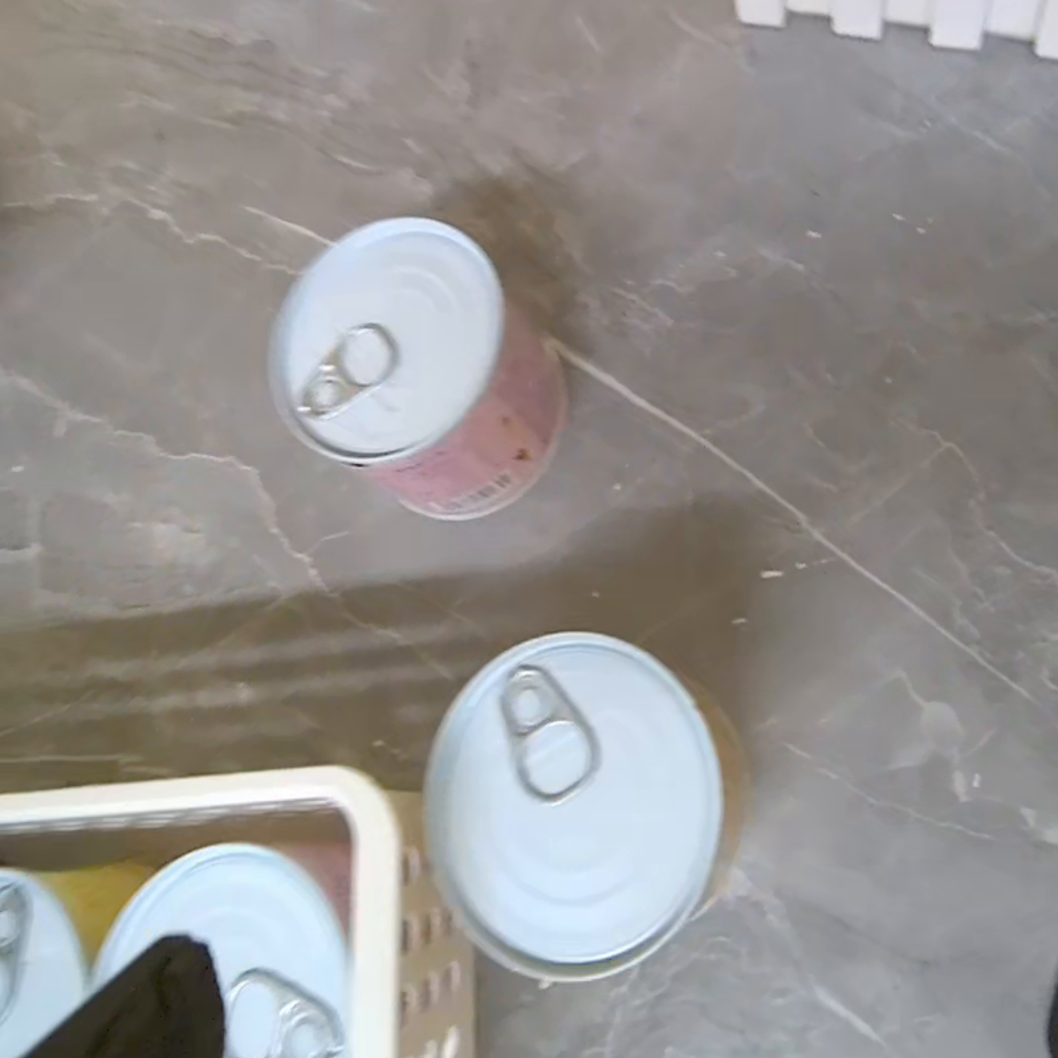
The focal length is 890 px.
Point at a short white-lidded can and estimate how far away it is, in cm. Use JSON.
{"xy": [586, 761], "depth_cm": 22.4}
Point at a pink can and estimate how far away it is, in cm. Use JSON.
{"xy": [419, 381], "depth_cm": 26.9}
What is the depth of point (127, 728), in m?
0.325
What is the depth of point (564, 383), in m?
0.326
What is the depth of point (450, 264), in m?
0.277
